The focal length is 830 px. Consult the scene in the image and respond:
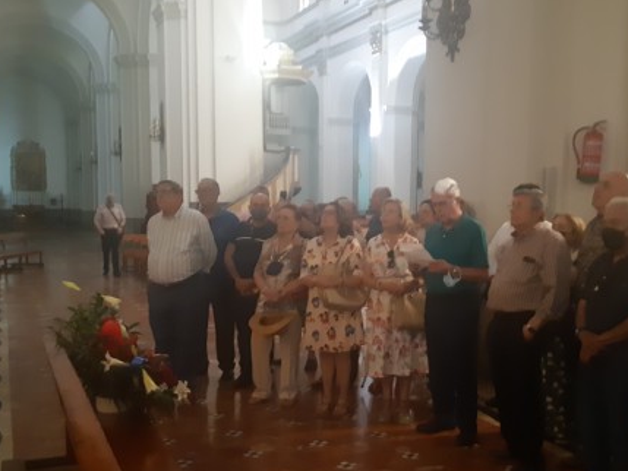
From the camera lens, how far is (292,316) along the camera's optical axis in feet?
20.2

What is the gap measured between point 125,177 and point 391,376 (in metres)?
14.8

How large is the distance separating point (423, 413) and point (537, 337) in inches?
64.2

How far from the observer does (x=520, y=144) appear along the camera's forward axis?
20.9ft

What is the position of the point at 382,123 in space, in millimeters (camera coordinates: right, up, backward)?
(1456, 2355, -17594)

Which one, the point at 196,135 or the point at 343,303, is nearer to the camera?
the point at 343,303

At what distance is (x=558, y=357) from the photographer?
187 inches

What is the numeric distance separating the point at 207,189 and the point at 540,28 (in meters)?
2.88

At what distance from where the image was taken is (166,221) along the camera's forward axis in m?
6.29

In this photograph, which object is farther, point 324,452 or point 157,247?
point 157,247

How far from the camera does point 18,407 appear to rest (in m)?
6.26

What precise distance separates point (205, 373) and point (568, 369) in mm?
3020

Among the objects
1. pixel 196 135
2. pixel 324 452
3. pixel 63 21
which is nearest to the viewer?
pixel 324 452

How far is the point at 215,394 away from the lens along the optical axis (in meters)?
6.51

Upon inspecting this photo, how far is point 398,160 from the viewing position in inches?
682

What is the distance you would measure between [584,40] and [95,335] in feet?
14.0

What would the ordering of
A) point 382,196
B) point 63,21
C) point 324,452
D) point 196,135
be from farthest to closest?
point 63,21
point 196,135
point 382,196
point 324,452

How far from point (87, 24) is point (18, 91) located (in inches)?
405

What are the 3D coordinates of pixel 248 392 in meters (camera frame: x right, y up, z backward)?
(-0.52, -1.24, -6.54)

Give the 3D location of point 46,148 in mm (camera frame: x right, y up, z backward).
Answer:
(-10746, 3478, -34293)

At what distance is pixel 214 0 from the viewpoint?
14343 millimetres

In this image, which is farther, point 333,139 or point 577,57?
point 333,139

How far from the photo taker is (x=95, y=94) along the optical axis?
83.7ft
